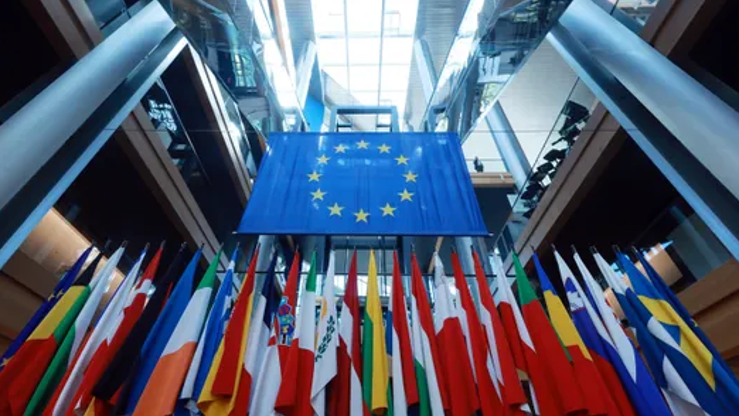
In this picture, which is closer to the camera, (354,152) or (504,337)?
(504,337)

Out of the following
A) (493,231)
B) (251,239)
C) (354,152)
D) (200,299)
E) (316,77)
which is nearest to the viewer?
(200,299)

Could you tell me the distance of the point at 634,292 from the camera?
4504 millimetres

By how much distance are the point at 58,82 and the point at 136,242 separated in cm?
457

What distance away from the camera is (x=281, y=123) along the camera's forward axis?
991cm

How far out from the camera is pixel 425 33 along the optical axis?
19453 millimetres

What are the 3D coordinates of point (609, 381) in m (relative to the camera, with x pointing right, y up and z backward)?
(2.18, -1.58, -3.78)

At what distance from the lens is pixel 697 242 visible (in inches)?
252

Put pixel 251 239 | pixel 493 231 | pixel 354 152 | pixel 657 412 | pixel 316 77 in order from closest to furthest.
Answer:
pixel 657 412 < pixel 354 152 < pixel 251 239 < pixel 493 231 < pixel 316 77

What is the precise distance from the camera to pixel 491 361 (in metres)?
3.85

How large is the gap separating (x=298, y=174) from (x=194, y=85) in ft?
16.5

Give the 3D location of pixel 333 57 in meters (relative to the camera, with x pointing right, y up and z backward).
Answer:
(-1.96, 8.07, -21.41)

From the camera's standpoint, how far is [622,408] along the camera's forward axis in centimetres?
360

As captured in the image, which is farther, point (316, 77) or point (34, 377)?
point (316, 77)

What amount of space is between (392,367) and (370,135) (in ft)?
12.2

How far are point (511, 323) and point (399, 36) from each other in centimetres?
1879

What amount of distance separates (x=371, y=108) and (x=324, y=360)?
40.6 feet

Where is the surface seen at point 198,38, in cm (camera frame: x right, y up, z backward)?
(-269, 266, -621)

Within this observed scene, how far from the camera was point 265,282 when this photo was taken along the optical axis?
15.4 feet

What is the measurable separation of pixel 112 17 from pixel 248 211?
430 centimetres

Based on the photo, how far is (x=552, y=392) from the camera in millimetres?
3680

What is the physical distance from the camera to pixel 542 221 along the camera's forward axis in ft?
28.9

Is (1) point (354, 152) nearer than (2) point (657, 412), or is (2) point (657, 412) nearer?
(2) point (657, 412)
